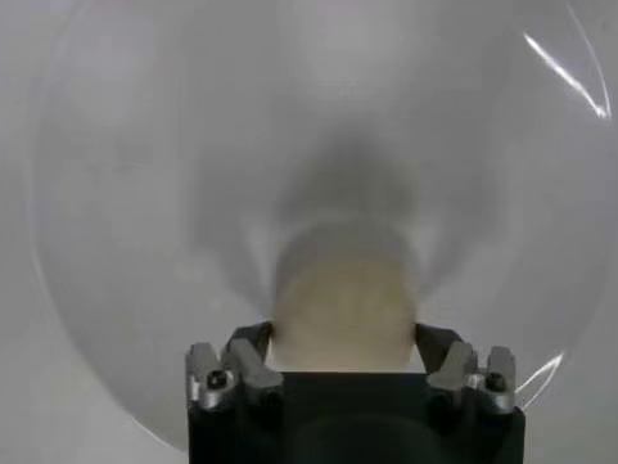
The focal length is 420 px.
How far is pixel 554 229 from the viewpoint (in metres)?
0.252

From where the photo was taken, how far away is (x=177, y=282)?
0.241 metres

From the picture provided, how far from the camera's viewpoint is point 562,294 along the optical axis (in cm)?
25.6

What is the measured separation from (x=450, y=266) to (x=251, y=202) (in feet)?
0.408

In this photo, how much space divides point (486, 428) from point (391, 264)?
121 millimetres

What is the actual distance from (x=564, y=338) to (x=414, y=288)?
0.343ft

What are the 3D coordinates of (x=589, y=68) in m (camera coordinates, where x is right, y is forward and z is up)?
(0.161, 0.235, 0.094)

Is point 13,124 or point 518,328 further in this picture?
point 518,328

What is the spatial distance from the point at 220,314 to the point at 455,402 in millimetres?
144

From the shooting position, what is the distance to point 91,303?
0.771ft

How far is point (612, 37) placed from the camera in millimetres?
250

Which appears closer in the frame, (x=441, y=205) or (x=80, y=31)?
(x=80, y=31)

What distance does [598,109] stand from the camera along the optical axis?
0.239 m

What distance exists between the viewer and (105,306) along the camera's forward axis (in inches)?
9.30

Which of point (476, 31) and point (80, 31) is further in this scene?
point (476, 31)

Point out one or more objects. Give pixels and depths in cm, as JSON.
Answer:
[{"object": "plate", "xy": [150, 188], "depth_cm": 23.4}]

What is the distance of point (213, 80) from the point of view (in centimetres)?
23.1

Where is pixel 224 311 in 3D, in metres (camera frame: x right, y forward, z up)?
(-0.049, 0.244, -0.046)
